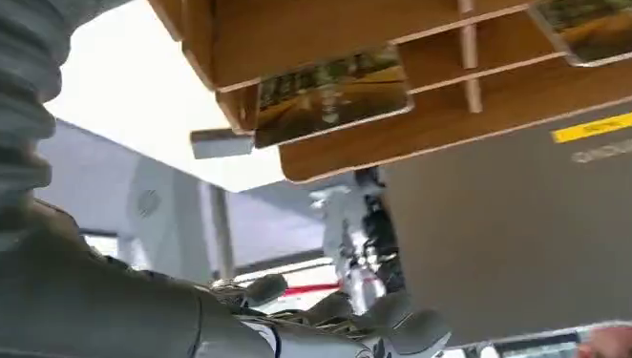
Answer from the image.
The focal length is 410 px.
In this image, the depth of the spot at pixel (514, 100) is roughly 184 millimetres.
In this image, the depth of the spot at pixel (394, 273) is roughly 2042 millimetres.
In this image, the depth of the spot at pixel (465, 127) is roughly 187 millimetres.
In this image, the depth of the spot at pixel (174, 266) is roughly 1406 millimetres.
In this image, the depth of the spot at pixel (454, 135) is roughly 187 millimetres.
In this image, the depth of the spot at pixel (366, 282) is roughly 2059 millimetres.
